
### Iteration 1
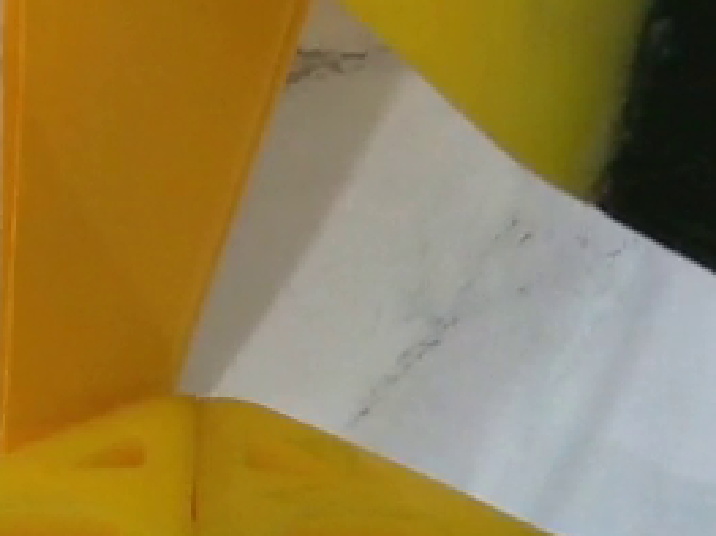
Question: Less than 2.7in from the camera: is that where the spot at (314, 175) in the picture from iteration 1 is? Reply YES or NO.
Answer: NO.

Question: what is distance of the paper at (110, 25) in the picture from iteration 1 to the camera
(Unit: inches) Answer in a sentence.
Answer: The camera depth at the paper at (110, 25) in the picture from iteration 1 is 3.1in.


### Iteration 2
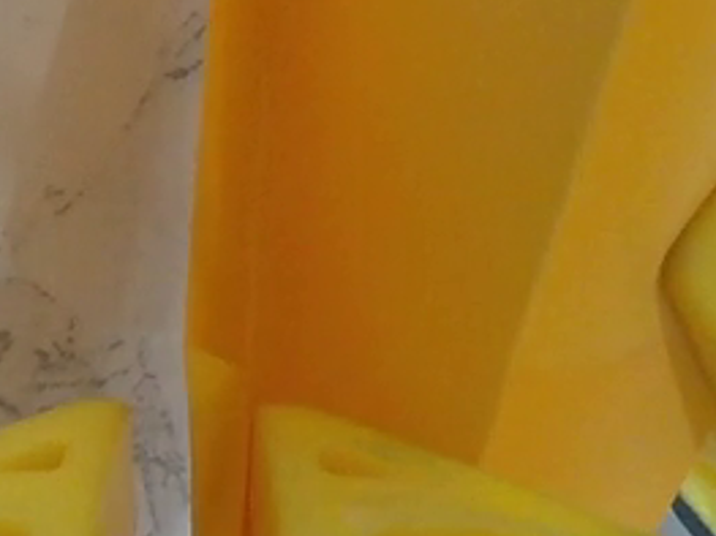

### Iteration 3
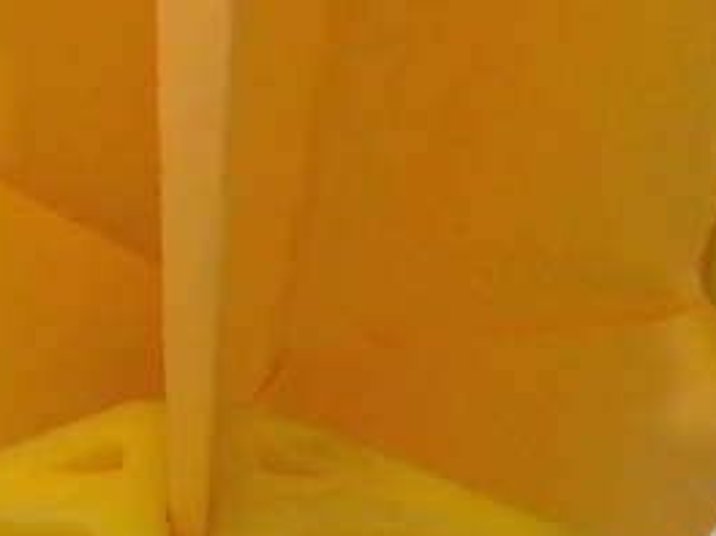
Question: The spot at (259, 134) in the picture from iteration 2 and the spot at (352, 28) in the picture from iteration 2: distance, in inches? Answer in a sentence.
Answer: As the crow flies, the spot at (259, 134) in the picture from iteration 2 to the spot at (352, 28) in the picture from iteration 2 is 0.6in.

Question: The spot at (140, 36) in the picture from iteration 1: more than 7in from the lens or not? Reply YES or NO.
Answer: NO.

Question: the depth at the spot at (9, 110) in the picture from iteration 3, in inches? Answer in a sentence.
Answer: Measured from the camera, the spot at (9, 110) in the picture from iteration 3 is 3.2in away.

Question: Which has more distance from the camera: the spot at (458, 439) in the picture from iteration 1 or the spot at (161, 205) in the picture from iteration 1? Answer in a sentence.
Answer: Comparing the spot at (458, 439) in the picture from iteration 1 and the spot at (161, 205) in the picture from iteration 1, the more distant object is the spot at (458, 439) in the picture from iteration 1.

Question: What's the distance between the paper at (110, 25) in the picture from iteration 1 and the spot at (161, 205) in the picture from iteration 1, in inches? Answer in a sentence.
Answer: The direct distance between the paper at (110, 25) in the picture from iteration 1 and the spot at (161, 205) in the picture from iteration 1 works out to 0.6in.

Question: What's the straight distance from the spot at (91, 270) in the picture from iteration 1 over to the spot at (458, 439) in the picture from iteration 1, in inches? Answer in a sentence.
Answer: distance from the spot at (91, 270) in the picture from iteration 1 to the spot at (458, 439) in the picture from iteration 1 is roughly 2.4in

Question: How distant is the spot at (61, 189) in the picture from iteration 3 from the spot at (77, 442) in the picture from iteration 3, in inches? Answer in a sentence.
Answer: The spot at (61, 189) in the picture from iteration 3 lies at a distance from the spot at (77, 442) in the picture from iteration 3 of about 0.8in.

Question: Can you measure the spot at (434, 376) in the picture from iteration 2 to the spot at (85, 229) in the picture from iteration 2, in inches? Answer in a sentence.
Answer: Taking depth into account, the spot at (434, 376) in the picture from iteration 2 and the spot at (85, 229) in the picture from iteration 2 are 1.7in apart.

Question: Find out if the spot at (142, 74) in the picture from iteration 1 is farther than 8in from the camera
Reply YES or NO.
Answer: NO.

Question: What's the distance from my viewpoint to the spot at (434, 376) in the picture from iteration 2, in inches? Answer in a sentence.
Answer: The spot at (434, 376) in the picture from iteration 2 appears at a camera distance of 4.0in.

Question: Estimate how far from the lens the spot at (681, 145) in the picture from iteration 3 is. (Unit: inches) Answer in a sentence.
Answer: The distance between the lens and the spot at (681, 145) in the picture from iteration 3 is 3.6in.

